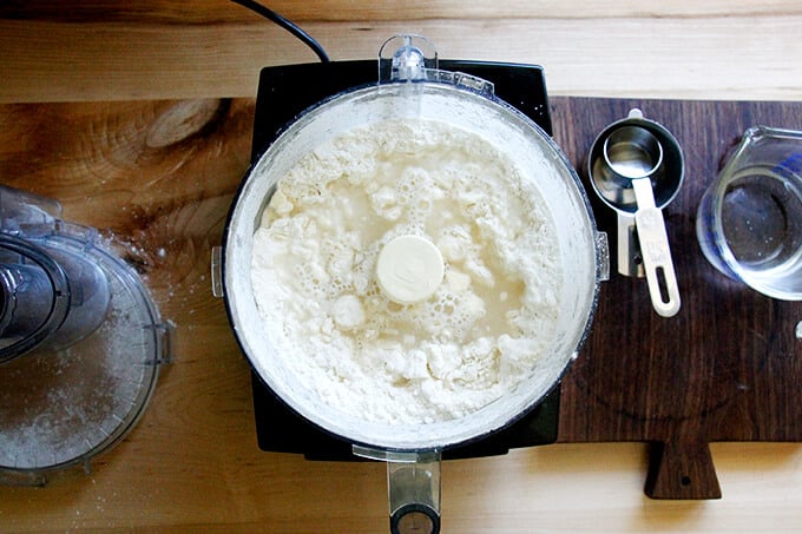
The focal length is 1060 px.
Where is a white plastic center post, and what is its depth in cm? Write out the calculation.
Location: (409, 269)
Endpoints: (394, 301), (423, 238)
Size in pixels = sqrt((423 - 394)^2 + (301 - 238)^2) = 69 px
Real size: about 4.3 cm
Depth = focal length * real size / size in pixels = 1060 * 4.3 / 69 = 66.1 cm
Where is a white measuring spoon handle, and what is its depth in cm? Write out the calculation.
Location: (656, 251)
Endpoints: (641, 179), (669, 316)
Size in pixels = sqrt((669 - 641)^2 + (316 - 179)^2) = 140 px
Real size: about 9.1 cm
Depth = focal length * real size / size in pixels = 1060 * 9.1 / 140 = 68.9 cm
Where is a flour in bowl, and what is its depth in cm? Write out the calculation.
Location: (431, 329)
Endpoints: (263, 216), (553, 329)
Size in pixels = sqrt((553 - 263)^2 + (329 - 216)^2) = 311 px
Real size: about 19.5 cm
Depth = focal length * real size / size in pixels = 1060 * 19.5 / 311 = 66.5 cm
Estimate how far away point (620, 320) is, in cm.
71.7
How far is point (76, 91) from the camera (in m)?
0.74
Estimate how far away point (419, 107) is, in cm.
65.8
